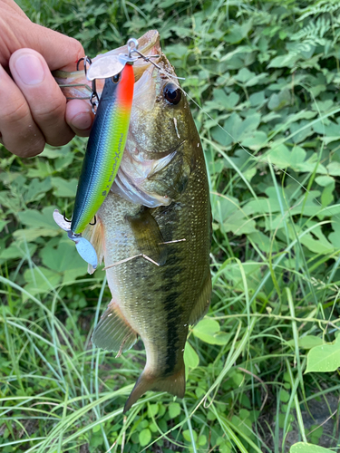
Grasp planning: width of the fish located at (154, 232)? (in cm) Just the number. 7.2
Not the length, the width: how wide is the fishing lure located at (102, 143)? (in cm) Just the number. 1.6
Estimate the distance between the camera and the fishing lure located at (102, 143). (in cm) Just the number. 15.9
The fishing lure located at (102, 143) — real length? (in cm) Just the number. 9.7
